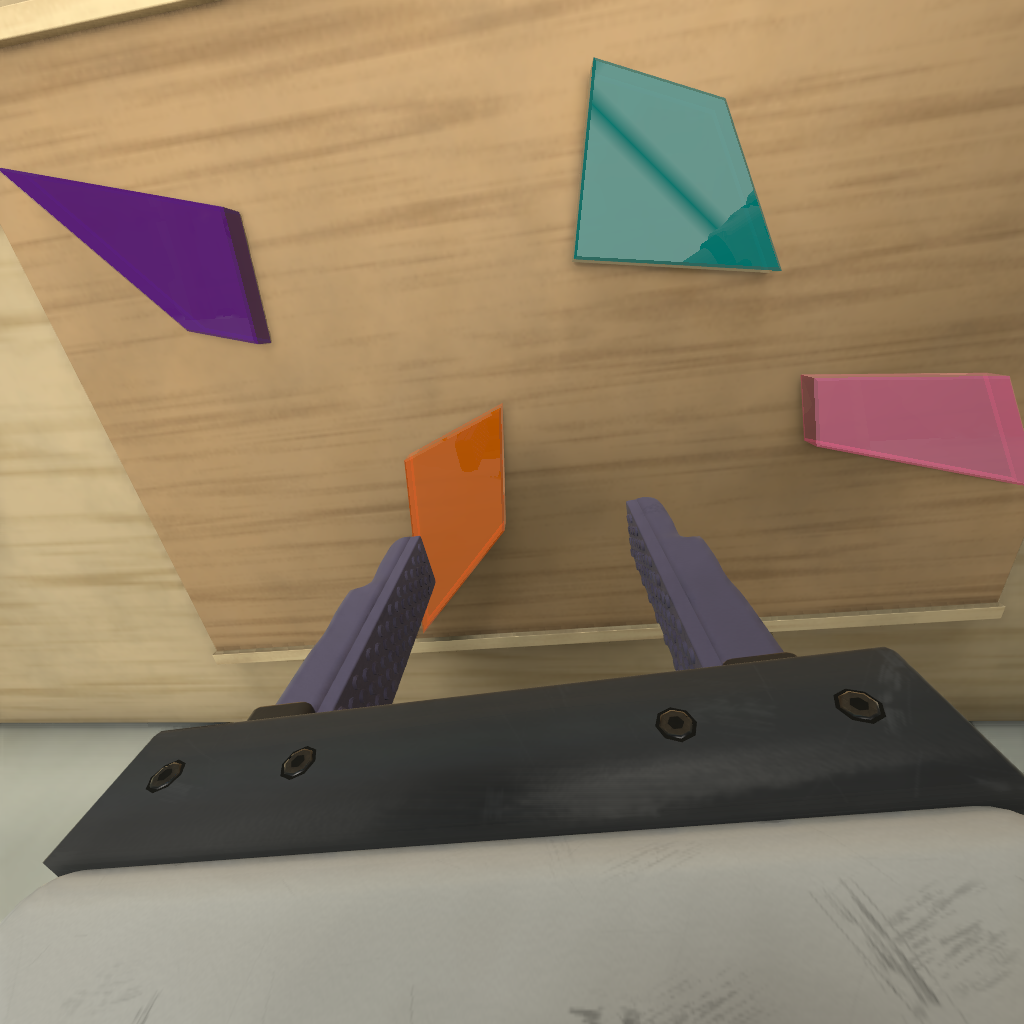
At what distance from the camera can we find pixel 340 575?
250mm

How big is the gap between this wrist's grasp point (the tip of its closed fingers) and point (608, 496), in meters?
0.084

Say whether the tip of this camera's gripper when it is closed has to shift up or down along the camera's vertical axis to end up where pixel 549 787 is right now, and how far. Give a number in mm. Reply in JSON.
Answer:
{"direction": "down", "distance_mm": 21}

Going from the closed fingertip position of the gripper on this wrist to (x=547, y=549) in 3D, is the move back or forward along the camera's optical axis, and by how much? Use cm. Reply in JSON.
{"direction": "forward", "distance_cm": 8.4}

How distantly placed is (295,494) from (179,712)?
0.217 metres

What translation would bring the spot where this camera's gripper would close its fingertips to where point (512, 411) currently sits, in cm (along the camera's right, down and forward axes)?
(-0.4, -5.8, 5.4)

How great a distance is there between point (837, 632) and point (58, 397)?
44.2 centimetres

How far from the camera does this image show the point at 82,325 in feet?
0.657

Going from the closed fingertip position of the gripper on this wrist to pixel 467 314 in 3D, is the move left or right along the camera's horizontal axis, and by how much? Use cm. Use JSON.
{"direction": "left", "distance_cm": 2.4}

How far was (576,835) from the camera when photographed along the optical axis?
47mm

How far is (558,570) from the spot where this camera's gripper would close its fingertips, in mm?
94

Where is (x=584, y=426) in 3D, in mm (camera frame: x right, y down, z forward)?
(34, -40, 208)

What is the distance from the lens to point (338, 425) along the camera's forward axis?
21.4 centimetres

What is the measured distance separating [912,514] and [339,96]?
12.08 inches

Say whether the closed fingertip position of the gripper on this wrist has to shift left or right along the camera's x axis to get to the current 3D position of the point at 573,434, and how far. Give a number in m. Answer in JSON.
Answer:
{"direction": "right", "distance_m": 0.024}

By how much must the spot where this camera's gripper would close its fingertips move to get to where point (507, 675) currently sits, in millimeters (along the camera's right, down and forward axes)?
(-8, 95, 135)

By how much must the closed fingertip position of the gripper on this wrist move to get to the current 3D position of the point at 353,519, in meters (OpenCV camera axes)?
(-0.089, -0.007, 0.083)

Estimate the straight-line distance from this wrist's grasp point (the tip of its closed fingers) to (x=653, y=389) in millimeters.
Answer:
100

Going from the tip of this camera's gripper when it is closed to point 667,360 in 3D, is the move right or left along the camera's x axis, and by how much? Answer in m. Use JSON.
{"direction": "right", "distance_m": 0.063}

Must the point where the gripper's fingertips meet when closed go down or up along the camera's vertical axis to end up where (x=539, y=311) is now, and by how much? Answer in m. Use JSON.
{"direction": "up", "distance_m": 0.096}
